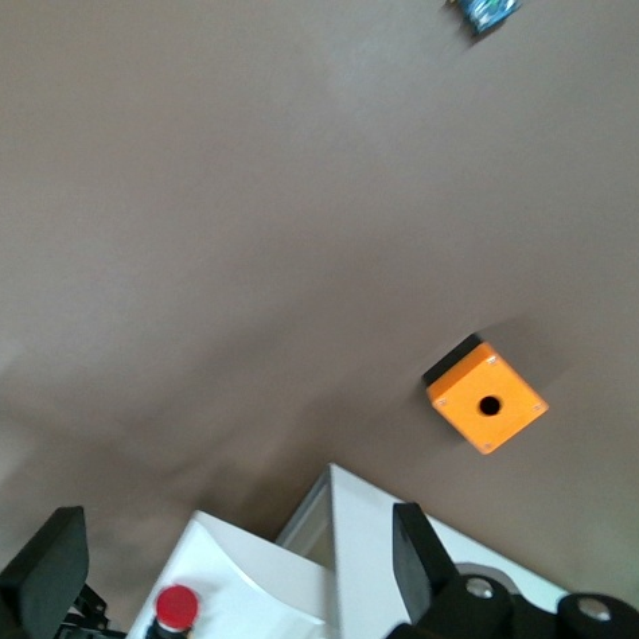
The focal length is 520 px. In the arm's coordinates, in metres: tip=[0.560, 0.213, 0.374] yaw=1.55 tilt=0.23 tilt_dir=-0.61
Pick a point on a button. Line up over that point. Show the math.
Button: at (174, 606)
Spot straight below the gripper: (307, 271)
Gap right in the image ≈ -0.099 m
Gap up in the image ≈ -0.250 m
Image right, in the arm's axes = (cos(yaw), sin(yaw)) = (cos(1.55), sin(1.55)) = (0.021, 1.000)
Image up, in the arm's axes = (-sin(yaw), cos(yaw)) = (-1.000, 0.021)
Move = gap right * image right + gap up * image up = -0.099 * (0.021, 1.000) + (-0.250) * (-1.000, 0.021) = (0.248, -0.104) m
Target = tip + move = (0.560, 0.213) + (0.248, -0.104) = (0.808, 0.109) m
Length of the move = sqrt(0.248^2 + (-0.104)^2) = 0.269 m
Lined up before moving (within 0.02 m)? 0.269 >= 0.02, so no
